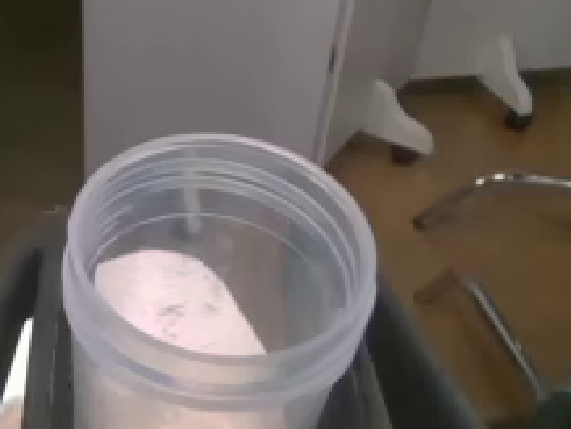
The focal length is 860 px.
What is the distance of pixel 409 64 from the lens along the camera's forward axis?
69.07 inches

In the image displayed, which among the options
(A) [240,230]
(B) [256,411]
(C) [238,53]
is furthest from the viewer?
(C) [238,53]

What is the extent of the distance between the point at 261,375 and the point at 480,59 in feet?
5.922

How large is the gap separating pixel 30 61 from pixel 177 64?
649mm

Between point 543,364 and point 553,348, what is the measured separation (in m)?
0.042

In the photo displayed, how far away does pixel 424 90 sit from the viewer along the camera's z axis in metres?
1.823

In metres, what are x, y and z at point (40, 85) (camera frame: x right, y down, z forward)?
(-0.516, -0.274, 1.768)

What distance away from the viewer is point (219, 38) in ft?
4.343

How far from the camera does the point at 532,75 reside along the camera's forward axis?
192.2cm

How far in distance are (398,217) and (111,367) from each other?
1.417m

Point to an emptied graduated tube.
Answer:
[211,367]

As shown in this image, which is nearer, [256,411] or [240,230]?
[256,411]

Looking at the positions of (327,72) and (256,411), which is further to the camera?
(327,72)

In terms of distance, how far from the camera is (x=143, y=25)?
1.274 metres

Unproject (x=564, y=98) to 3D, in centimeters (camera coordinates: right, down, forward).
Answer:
(53.9, -22.5, 186.7)

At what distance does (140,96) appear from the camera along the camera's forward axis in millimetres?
1344

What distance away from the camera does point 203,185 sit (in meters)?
0.119

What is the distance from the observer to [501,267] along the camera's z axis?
1.430m
